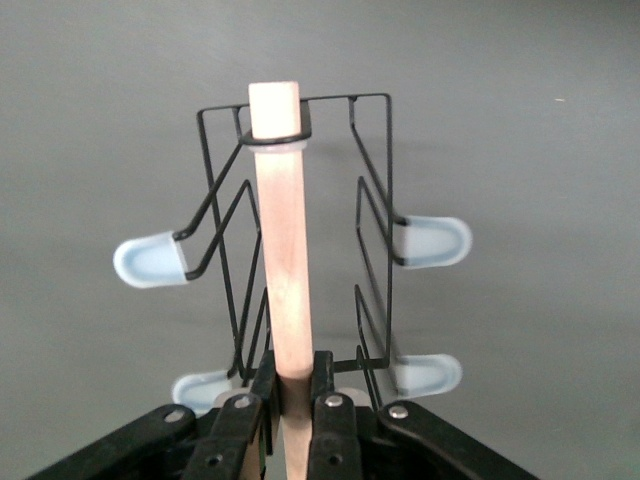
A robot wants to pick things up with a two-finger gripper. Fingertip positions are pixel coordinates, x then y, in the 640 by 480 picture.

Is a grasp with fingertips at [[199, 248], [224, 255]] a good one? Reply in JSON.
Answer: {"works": true}

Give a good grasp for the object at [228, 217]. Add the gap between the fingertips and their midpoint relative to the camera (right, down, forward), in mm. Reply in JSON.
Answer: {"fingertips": [[189, 244], [237, 254]], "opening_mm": 59, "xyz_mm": [-134, 6, 474]}

